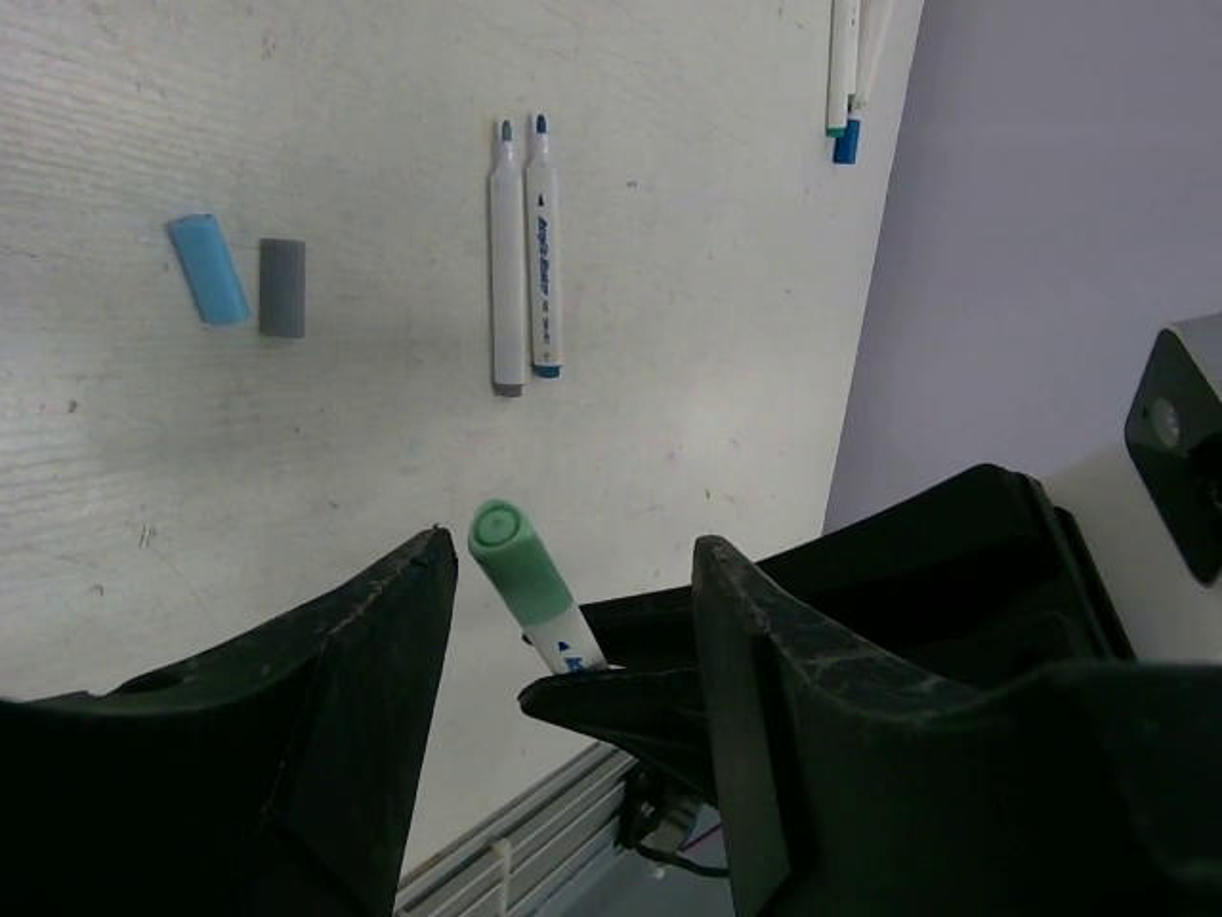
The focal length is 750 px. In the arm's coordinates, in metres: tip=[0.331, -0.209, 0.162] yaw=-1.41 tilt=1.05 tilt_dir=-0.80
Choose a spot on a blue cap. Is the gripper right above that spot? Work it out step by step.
Blue cap: at (205, 270)
Spot straight below the gripper: (189, 421)
Gap right in the picture ≈ 0.009 m
Gap up in the picture ≈ 0.045 m
Picture right, in the arm's axes = (cos(yaw), sin(yaw)) = (cos(-1.41), sin(-1.41)) = (0.160, -0.987)
Picture up, in the arm's axes = (-sin(yaw), cos(yaw)) = (0.987, 0.160)
Move = gap right · picture right + gap up · picture up = 0.009 · (0.160, -0.987) + 0.045 · (0.987, 0.160) = (0.046, -0.002) m
New position = tip + move = (0.331, -0.209) + (0.046, -0.002) = (0.377, -0.211) m
Length of the move = √(0.046² + (-0.002)²) = 0.046 m
Lined up (within 0.02 m)? 0.046 ≥ 0.02, so no
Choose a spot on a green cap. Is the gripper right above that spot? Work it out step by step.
Green cap: at (516, 560)
Spot straight below the gripper: (189, 421)
Gap right in the picture ≈ -0.013 m (measured in the arm's xy plane; from this camera angle, the point appears right of the landing spot)
Gap up in the picture ≈ 0.003 m
Picture right, in the arm's axes = (cos(yaw), sin(yaw)) = (cos(-1.41), sin(-1.41)) = (0.160, -0.987)
Picture up, in the arm's axes = (-sin(yaw), cos(yaw)) = (0.987, 0.160)
Move = gap right · picture right + gap up · picture up = -0.013 · (0.160, -0.987) + 0.003 · (0.987, 0.160) = (0.001, 0.013) m
New position = tip + move = (0.331, -0.209) + (0.001, 0.013) = (0.332, -0.196) m
Length of the move = √(0.001² + 0.013²) = 0.013 m
Lined up (within 0.02 m)? 0.013 < 0.02, so yes
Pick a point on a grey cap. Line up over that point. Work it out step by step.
Grey cap: at (283, 289)
Spot straight below the gripper: (189, 421)
Gap right in the picture ≈ 0.032 m
Gap up in the picture ≈ 0.037 m
Picture right, in the arm's axes = (cos(yaw), sin(yaw)) = (cos(-1.41), sin(-1.41)) = (0.160, -0.987)
Picture up, in the arm's axes = (-sin(yaw), cos(yaw)) = (0.987, 0.160)
Move = gap right · picture right + gap up · picture up = 0.032 · (0.160, -0.987) + 0.037 · (0.987, 0.160) = (0.042, -0.026) m
New position = tip + move = (0.331, -0.209) + (0.042, -0.026) = (0.373, -0.235) m
Length of the move = √(0.042² + (-0.026)²) = 0.049 m
Lined up before the move (within 0.02 m)? 0.049 ≥ 0.02, so no
